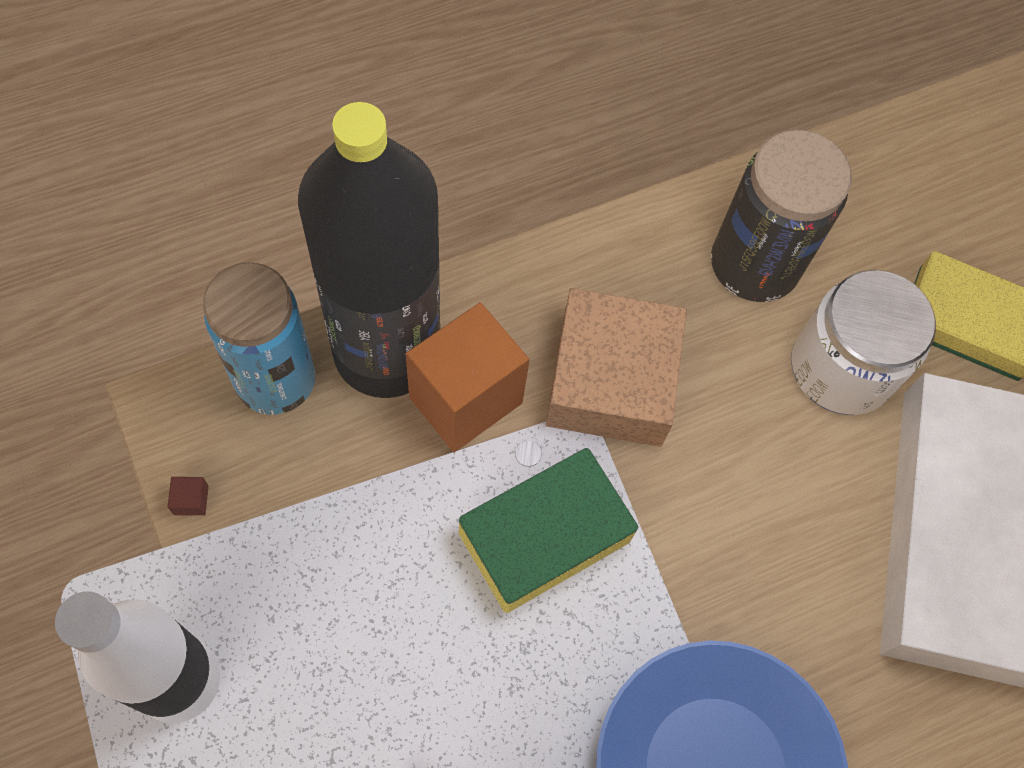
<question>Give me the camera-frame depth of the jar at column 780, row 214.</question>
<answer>847 millimeters.</answer>
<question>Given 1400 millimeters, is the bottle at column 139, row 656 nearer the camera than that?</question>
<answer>Yes.</answer>
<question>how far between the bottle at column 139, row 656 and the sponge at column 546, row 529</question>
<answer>303 millimeters.</answer>
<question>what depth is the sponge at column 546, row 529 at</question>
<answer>842 millimeters.</answer>
